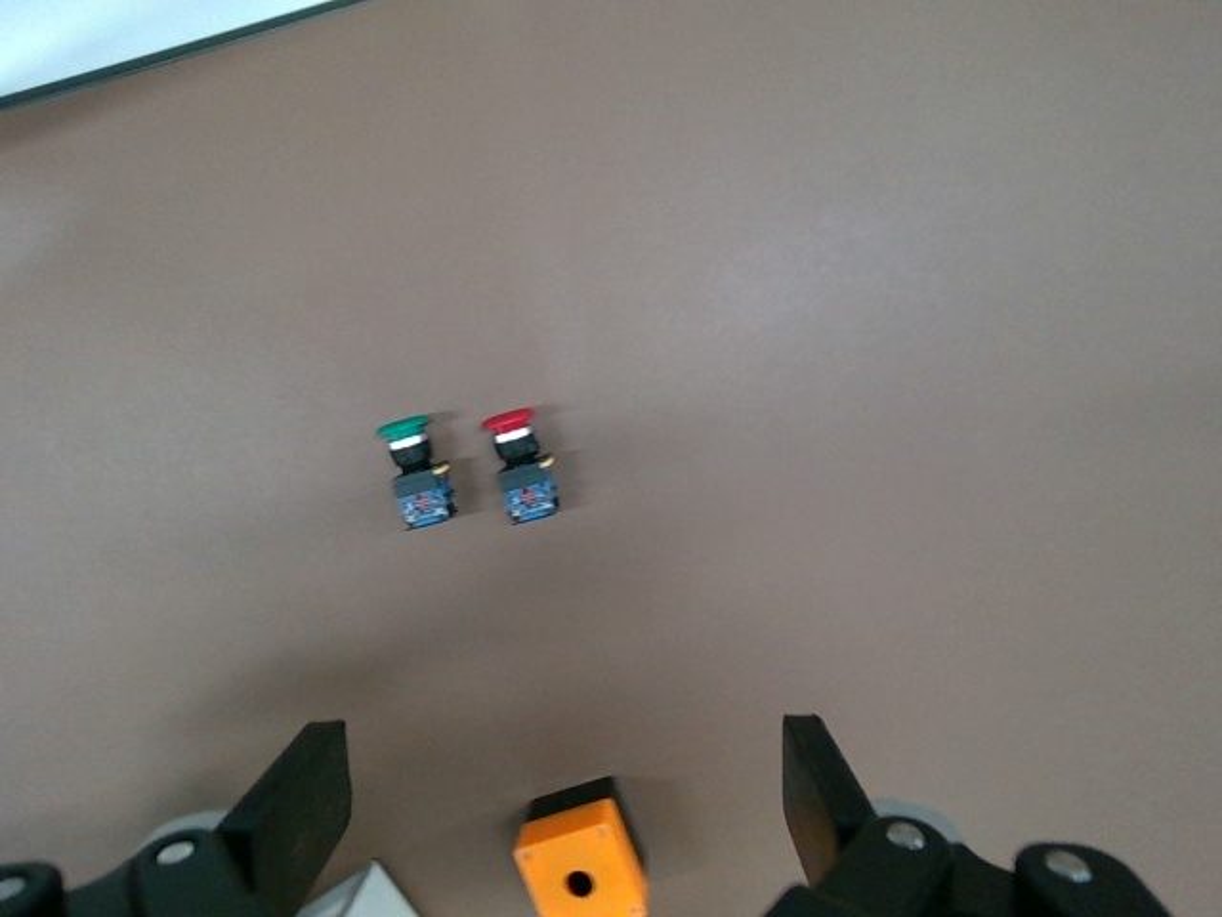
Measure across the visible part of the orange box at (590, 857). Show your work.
True size ≈ 8.7 cm
Edges: (524, 879), (637, 842)
Size in pixels = √((637 - 524)² + (879 - 842)²) = 119 px
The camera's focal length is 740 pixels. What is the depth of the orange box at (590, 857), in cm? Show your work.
Depth = focal length × true size / size in pixels = 740 × 8.7 / 119 = 54.1 cm
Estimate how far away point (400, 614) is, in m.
0.57
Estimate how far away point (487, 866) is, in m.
0.60
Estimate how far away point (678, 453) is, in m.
0.54
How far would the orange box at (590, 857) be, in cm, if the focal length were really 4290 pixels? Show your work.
Depth = focal length × true size / size in pixels = 4290 × 8.7 / 119 = 313.6 cm
